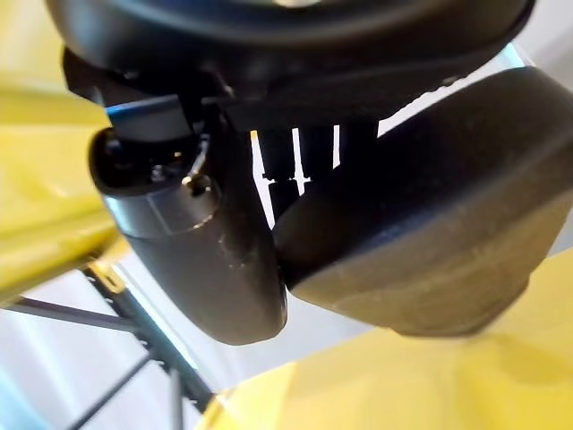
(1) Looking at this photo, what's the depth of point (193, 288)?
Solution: 0.074 m
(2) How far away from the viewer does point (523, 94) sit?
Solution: 0.075 m
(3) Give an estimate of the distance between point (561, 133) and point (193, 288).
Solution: 0.104 m
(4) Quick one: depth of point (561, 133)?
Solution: 0.067 m
